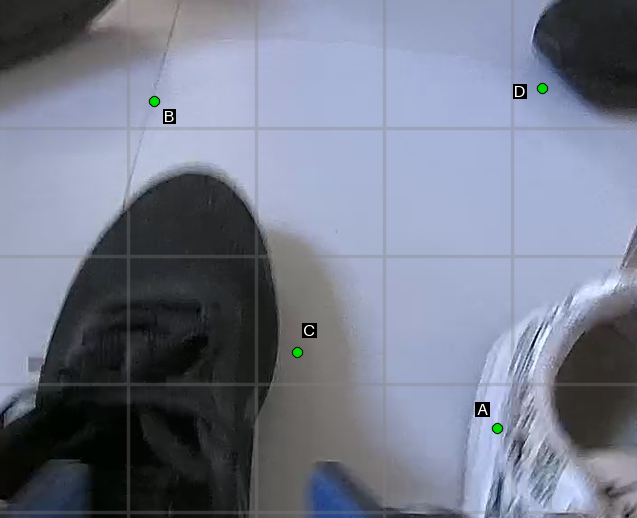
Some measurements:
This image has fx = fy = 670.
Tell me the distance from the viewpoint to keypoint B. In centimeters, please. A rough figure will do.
Approximately 43 centimeters.
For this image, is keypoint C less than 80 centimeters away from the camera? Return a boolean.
True
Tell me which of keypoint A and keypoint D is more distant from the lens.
Keypoint D.
